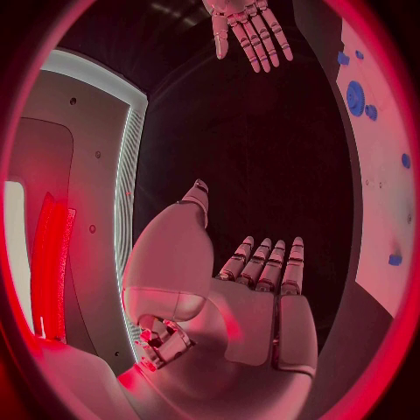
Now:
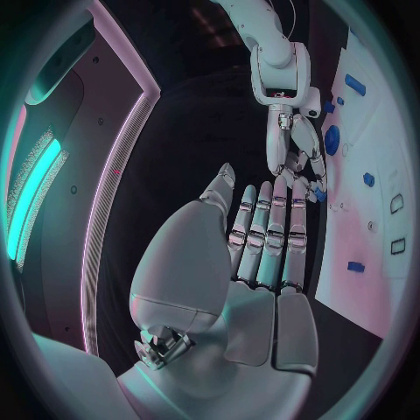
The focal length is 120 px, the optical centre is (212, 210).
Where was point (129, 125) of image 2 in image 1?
[127, 144]
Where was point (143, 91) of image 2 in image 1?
[129, 105]
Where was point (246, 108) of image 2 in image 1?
[240, 77]
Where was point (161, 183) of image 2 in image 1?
[173, 189]
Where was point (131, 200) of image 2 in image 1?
[149, 216]
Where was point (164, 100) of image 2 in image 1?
[153, 103]
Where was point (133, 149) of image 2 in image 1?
[137, 164]
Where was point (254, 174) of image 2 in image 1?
[268, 149]
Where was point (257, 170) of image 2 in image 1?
[271, 142]
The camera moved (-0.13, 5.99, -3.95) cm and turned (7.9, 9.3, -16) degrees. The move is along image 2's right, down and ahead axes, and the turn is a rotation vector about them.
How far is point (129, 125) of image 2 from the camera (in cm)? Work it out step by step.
In image 1: (127, 144)
Lens distortion: too large to triangulate
Depth ~ 113.3 cm
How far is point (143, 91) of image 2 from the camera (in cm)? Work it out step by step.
In image 1: (129, 105)
Lens distortion: too large to triangulate
Depth ~ 117.8 cm
